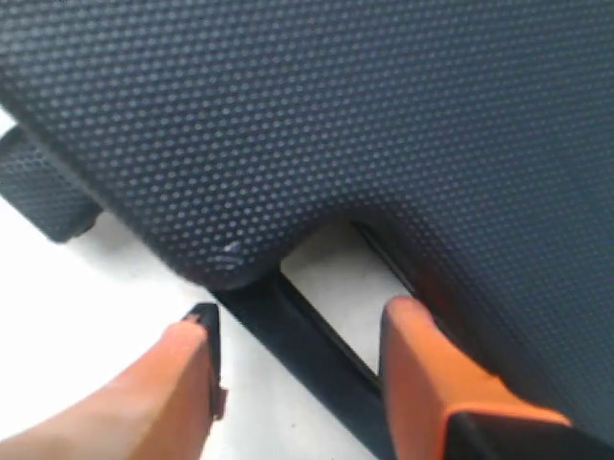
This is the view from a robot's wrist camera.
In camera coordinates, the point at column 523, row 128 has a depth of 9.4 centimetres.
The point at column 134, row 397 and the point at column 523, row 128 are 8.5 centimetres apart.
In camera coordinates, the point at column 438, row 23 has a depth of 8.8 centimetres.
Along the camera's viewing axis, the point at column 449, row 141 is 8.9 centimetres out.
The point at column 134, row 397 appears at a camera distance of 7.4 centimetres.
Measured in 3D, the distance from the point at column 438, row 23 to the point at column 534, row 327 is 6.7 centimetres.
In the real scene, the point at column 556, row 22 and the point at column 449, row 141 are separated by 3.4 centimetres, point to point.
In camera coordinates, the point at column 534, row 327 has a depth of 10.3 centimetres.
